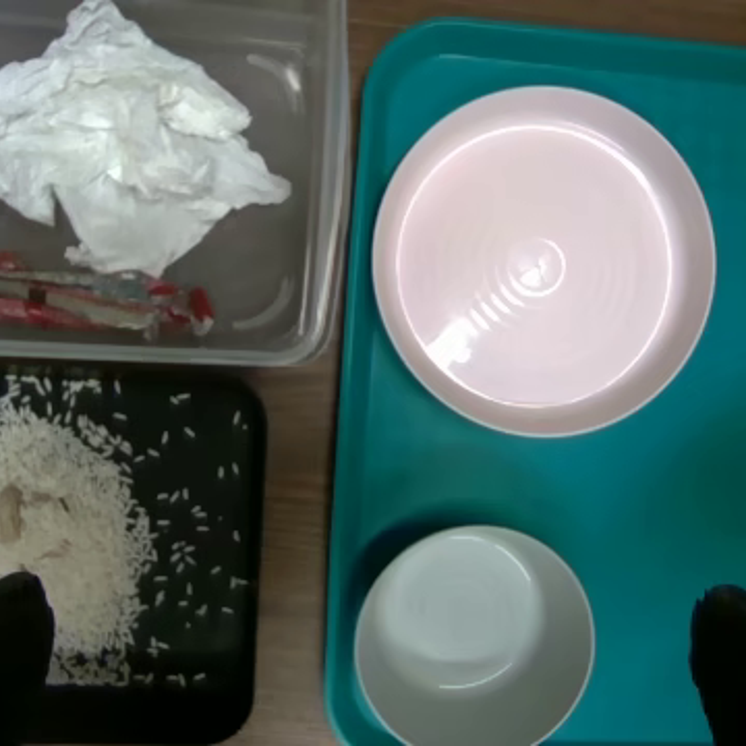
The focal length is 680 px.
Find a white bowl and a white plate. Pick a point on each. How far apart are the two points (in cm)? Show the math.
White bowl: at (477, 620), depth ≈ 37.6 cm
White plate: at (546, 235), depth ≈ 37.7 cm
Gap across the image ≈ 21.9 cm
Depth gap = 37.7 − 37.6 = 0.1 cm
Distance = √(gap across the image² + depth gap²) = √(21.9² + 0.1²) = 21.9 cm
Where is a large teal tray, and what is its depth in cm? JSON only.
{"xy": [660, 498], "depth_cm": 38.8}
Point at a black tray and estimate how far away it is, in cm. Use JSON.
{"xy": [168, 711], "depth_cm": 36.5}
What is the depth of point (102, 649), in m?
0.364
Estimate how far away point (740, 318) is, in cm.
39.0
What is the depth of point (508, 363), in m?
0.377
